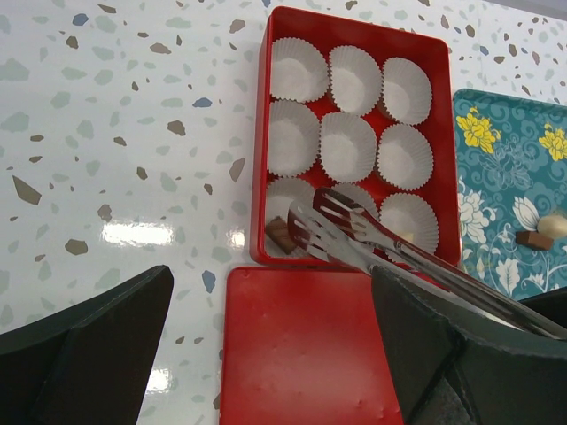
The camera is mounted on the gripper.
Prompt: How far forward must the end effector still travel before its fingertips come level with the teal flowered tray at column 510, row 139? Round it. Reply in plain English.
Response: The approach depth from the fingertips to the teal flowered tray at column 510, row 139 is about 29 centimetres.

Prompt: How far forward must the end effector still travel before its fingertips come level with the red box at column 325, row 31? Round it. Reply in plain English.
Response: The approach depth from the fingertips to the red box at column 325, row 31 is about 31 centimetres.

Prompt: How far forward must the end effector still travel before its fingertips come level with the red lid at column 304, row 358? Round it. Reply in plain English.
Response: The approach depth from the fingertips to the red lid at column 304, row 358 is about 4 centimetres.

Prompt: What is the lateral distance, with direction, from the gripper tips to the teal flowered tray at column 510, row 139? Round it. Reply in plain English.
Response: The lateral offset of the teal flowered tray at column 510, row 139 from the gripper fingertips is 30 centimetres right.

Prompt: Tell me if the red lid at column 304, row 358 is further right than the fingers. Reply YES or NO.
Response: YES

